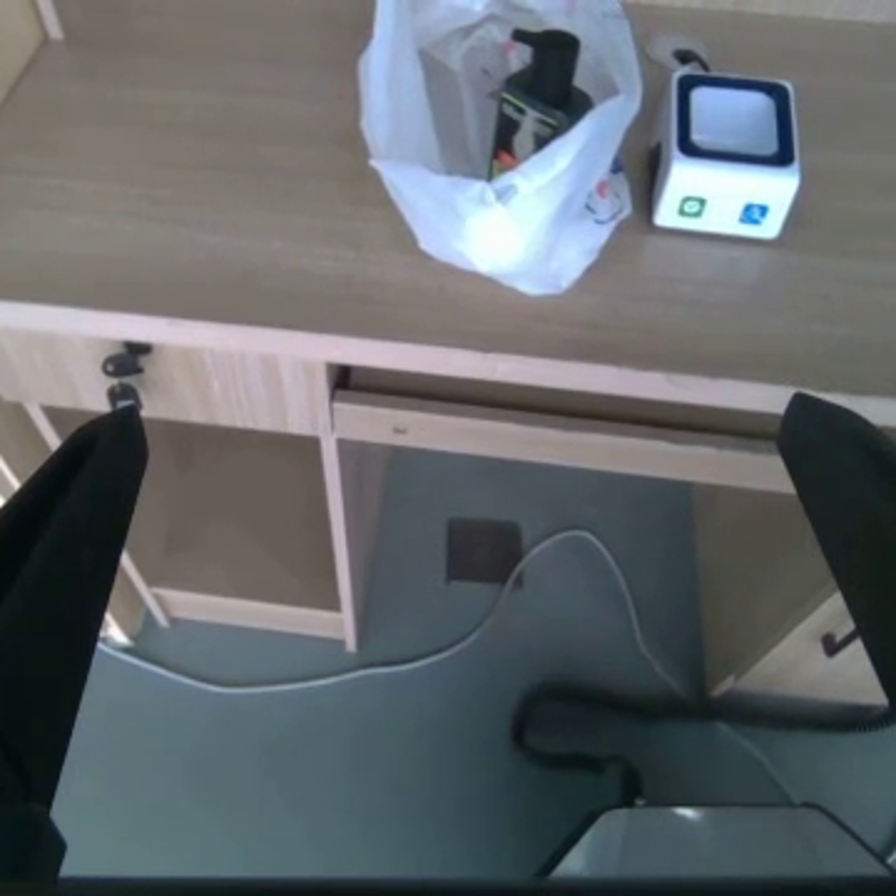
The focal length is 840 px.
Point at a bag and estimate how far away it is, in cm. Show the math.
Position in the image: (518, 227)
Opposite edges: (369, 146), (618, 146)
Size in the image = 618 − 369 = 249 px
Actual size ≈ 15.2 cm
Distance from the camera = focal length × actual size ÷ size in the image = 840 × 15.2 ÷ 249 = 51.3 cm
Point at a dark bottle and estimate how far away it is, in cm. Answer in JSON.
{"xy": [546, 103], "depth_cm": 52.6}
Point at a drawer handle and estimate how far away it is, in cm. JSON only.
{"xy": [835, 645], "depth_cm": 84.0}
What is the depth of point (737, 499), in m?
1.065
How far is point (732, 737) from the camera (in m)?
1.048
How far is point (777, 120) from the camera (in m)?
0.579
